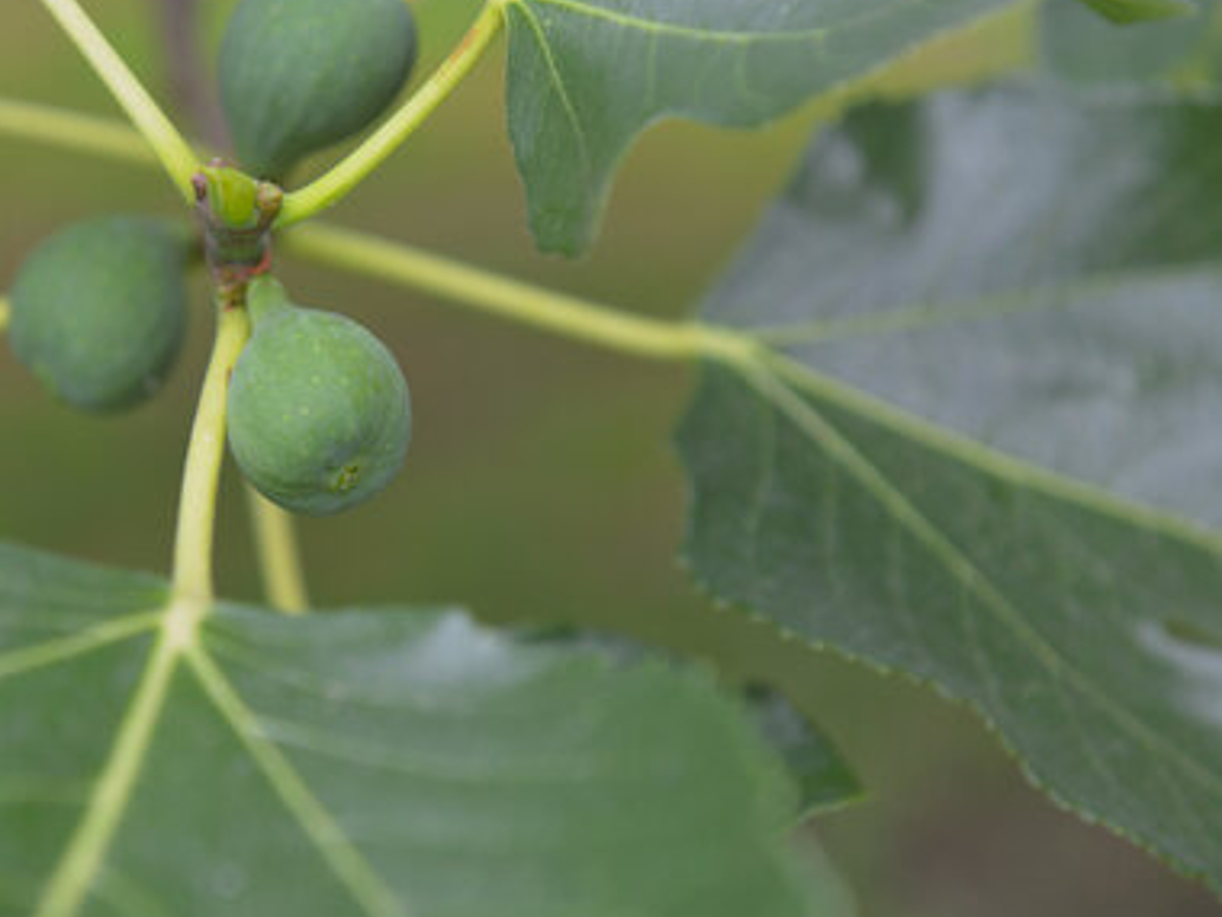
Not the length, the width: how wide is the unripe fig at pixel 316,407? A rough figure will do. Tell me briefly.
Close to 2 cm.
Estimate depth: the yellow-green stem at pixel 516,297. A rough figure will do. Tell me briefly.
Looks like 40 cm.
